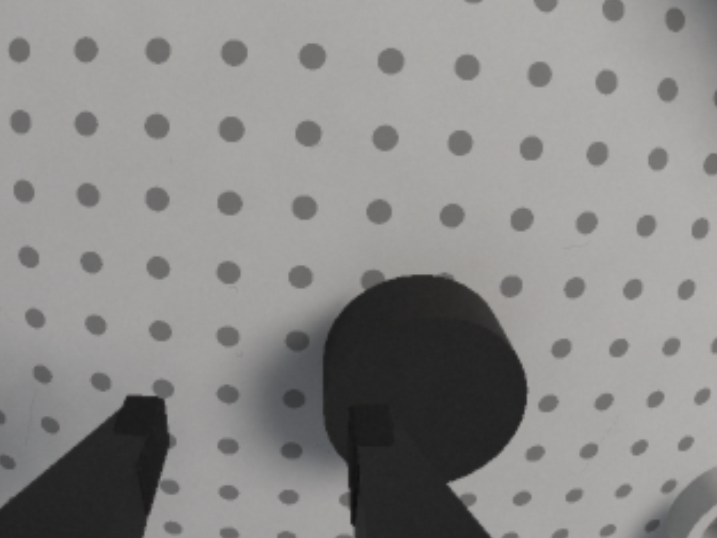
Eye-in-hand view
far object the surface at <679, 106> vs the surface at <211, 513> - the surface at <211, 513>
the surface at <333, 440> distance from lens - 0.191 metres
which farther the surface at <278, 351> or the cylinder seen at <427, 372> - the surface at <278, 351>
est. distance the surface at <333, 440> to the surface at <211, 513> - 0.082 metres
